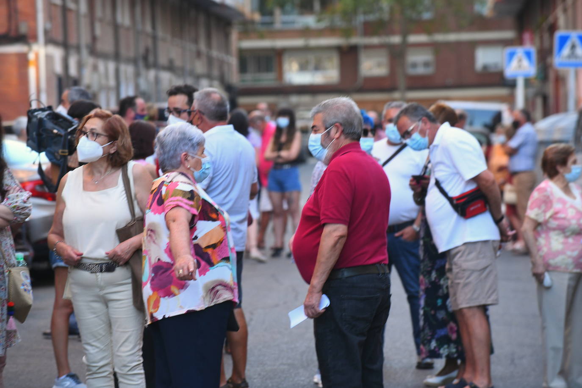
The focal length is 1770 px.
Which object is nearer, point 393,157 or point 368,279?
point 368,279

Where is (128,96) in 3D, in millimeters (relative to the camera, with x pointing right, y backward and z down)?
(-1682, -18312, -1004)

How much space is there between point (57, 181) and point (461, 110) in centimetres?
1048

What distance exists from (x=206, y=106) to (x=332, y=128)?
3375 mm

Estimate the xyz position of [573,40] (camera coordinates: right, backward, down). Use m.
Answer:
(4.25, -26.66, -2.31)

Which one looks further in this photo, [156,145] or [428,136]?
[428,136]

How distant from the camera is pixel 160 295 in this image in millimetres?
8859

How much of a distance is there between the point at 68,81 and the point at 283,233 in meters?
27.7

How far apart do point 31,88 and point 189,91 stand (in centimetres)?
3494

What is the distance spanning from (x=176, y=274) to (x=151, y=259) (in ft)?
1.80

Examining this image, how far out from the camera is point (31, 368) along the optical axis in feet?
44.9

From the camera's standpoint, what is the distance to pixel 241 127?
60.4 ft

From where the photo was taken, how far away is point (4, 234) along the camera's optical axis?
1021cm

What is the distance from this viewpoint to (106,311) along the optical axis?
1007cm

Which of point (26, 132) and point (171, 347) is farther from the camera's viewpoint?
point (26, 132)

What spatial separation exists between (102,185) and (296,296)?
956 centimetres

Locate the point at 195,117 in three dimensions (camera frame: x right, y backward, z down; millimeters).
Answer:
(-673, -12484, -535)

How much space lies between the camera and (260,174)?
25.9 meters

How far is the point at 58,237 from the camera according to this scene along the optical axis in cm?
1043

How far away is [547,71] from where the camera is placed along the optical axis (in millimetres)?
71437

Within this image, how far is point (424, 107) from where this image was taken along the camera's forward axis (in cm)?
1294
